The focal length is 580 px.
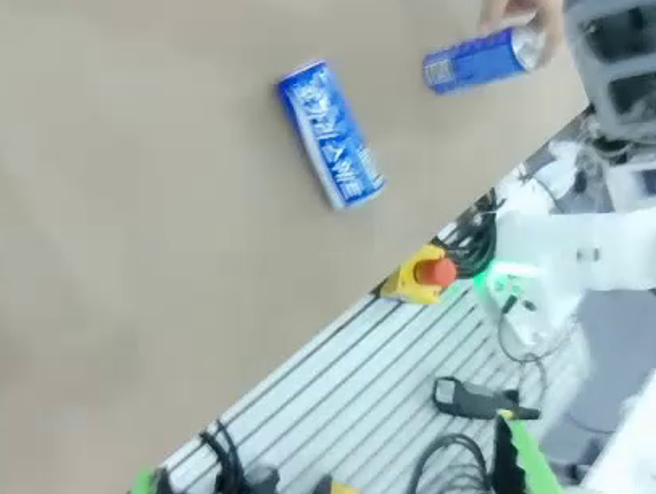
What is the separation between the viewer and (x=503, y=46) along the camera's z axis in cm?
55.0

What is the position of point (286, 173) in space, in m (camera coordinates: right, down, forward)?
(-0.038, -0.068, 0.539)

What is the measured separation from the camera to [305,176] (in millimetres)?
551

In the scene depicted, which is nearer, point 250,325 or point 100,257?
point 100,257

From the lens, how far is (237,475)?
630 mm

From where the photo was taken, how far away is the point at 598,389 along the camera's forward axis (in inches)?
98.32

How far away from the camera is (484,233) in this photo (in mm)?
852

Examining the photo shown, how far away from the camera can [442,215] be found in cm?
65.3

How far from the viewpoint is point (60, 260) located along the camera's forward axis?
0.418m

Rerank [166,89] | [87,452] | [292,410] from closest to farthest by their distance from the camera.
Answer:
[87,452] < [166,89] < [292,410]

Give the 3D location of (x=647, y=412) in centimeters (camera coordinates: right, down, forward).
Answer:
(64.7, 31.3, 102.3)

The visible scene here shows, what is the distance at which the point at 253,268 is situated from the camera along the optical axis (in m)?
0.516

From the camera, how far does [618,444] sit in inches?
38.20

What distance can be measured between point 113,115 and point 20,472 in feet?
0.967

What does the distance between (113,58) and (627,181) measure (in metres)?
2.685

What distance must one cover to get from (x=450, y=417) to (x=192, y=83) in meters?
0.614

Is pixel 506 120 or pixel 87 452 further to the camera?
pixel 506 120

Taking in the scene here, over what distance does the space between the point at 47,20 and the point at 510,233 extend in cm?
69.0

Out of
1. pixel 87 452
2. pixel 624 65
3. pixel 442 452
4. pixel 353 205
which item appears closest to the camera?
pixel 87 452

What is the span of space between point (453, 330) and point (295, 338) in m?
0.382

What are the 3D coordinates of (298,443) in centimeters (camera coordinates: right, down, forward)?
(-3.5, 24.3, 69.9)

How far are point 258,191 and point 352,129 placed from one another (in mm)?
101

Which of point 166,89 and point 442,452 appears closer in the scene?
point 166,89
